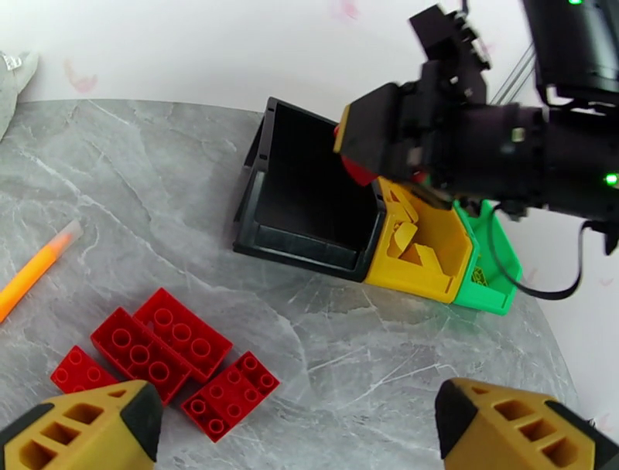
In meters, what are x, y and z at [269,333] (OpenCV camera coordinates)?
(-0.024, 0.072, 0.249)

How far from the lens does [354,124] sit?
0.628 feet

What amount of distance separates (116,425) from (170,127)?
36.6 cm

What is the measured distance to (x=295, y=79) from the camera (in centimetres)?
43.8

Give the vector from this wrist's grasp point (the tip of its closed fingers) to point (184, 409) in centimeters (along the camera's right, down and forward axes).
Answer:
(-7.2, 5.3, 7.8)

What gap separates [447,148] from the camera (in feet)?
0.508

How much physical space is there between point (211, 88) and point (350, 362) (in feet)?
1.258

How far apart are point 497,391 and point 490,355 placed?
341 millimetres

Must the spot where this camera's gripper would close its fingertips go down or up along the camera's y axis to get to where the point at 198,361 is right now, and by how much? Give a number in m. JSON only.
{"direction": "down", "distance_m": 0.028}

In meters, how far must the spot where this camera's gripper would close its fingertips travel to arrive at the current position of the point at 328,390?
0.163

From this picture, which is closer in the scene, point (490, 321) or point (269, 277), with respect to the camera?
point (269, 277)

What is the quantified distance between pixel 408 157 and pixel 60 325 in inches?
9.87

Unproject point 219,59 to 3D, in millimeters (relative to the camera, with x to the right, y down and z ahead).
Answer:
(-107, -243, 372)

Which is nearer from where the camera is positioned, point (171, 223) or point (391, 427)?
point (391, 427)

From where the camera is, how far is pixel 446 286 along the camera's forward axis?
31.9cm

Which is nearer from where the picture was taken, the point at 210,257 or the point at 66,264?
the point at 66,264

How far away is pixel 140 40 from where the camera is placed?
0.304 meters

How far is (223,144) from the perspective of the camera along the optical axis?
0.375 metres

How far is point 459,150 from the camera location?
0.153 meters

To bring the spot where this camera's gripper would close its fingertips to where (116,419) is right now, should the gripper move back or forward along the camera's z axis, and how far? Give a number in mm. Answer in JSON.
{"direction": "back", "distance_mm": 26}

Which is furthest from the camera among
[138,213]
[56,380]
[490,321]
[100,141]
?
[490,321]

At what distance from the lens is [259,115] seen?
0.455 m

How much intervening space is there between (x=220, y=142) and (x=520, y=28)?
658 mm

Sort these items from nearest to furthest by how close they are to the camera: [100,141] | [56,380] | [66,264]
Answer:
[56,380] < [66,264] < [100,141]

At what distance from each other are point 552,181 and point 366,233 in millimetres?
182

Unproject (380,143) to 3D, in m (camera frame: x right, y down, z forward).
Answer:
(0.045, -0.056, 0.174)

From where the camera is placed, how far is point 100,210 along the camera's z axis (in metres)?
0.247
